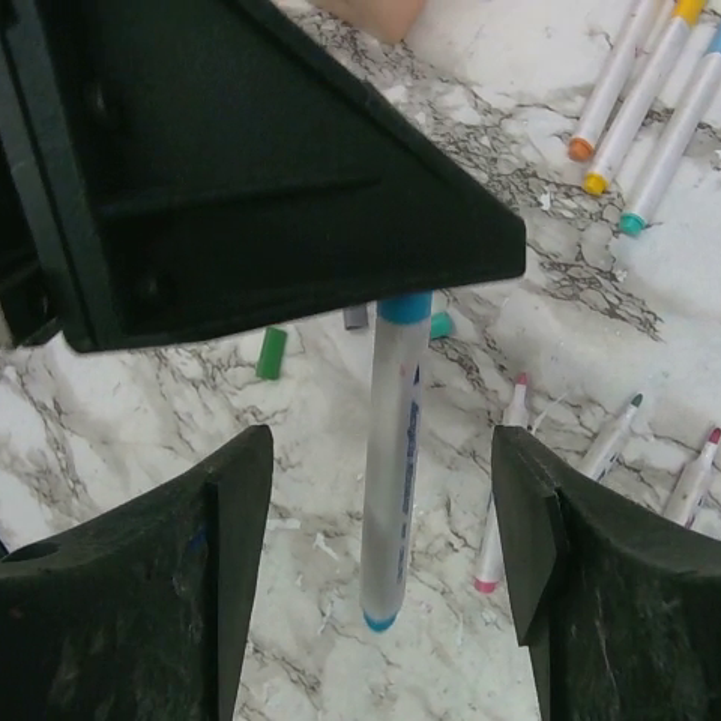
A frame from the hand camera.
Reading the image from its right edge, does the white pen at 633,113 come later than the green cap at 268,368?
A) yes B) no
Answer: B
Which is horizontally closer to the image's right edge, the white pen at 633,113 or the green cap at 268,368?
A) the green cap B) the white pen
Answer: B
